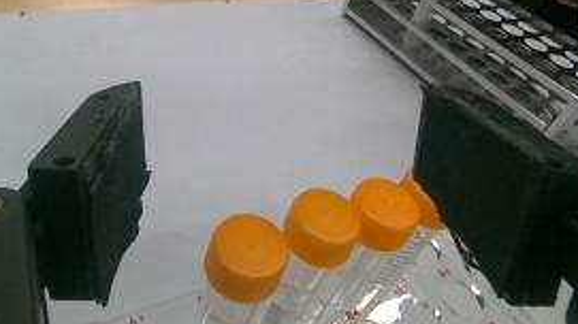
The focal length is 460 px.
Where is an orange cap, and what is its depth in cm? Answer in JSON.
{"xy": [246, 263], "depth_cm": 11.5}
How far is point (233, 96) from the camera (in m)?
0.368
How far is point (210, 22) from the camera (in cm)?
45.0
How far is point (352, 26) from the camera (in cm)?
50.1
